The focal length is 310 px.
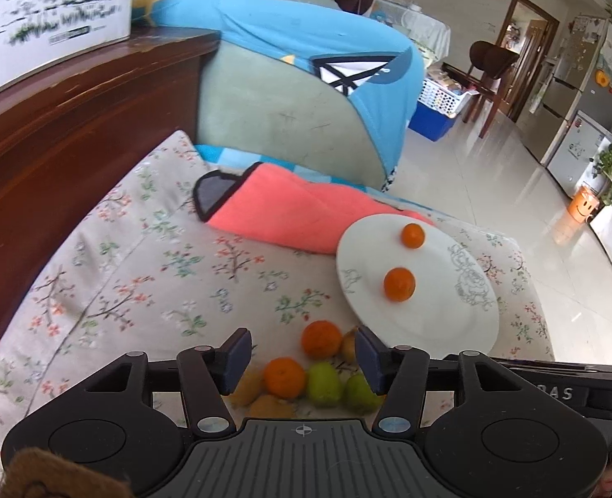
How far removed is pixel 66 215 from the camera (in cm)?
22.4

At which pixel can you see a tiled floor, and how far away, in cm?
(512, 206), 138.5 cm

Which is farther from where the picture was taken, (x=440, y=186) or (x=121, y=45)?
(x=440, y=186)

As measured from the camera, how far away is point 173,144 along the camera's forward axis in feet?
1.18

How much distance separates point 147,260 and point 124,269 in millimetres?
26

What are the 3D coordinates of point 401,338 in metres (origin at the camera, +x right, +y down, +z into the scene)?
(0.085, 0.079, 0.260)

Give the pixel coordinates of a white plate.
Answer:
(433, 318)

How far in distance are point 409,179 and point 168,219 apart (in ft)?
3.62

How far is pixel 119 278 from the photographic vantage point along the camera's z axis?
25.2cm

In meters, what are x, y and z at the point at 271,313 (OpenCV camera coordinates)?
(-0.030, 0.056, 0.264)

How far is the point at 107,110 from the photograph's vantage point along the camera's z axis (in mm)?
231

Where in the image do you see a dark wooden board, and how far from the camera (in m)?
(56, 139), 0.181 m

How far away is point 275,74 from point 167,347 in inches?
14.52

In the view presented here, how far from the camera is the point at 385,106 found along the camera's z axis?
38.2 cm

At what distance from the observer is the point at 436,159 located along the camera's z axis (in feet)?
4.84

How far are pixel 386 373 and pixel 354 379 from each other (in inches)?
5.15

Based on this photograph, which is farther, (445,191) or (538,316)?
(445,191)

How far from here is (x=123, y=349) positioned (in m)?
0.21

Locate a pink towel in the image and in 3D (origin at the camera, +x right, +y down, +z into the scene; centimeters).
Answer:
(288, 210), at (-1.9, -4.2, 33.0)

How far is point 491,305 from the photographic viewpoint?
31.5 centimetres

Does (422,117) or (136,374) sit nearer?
(136,374)
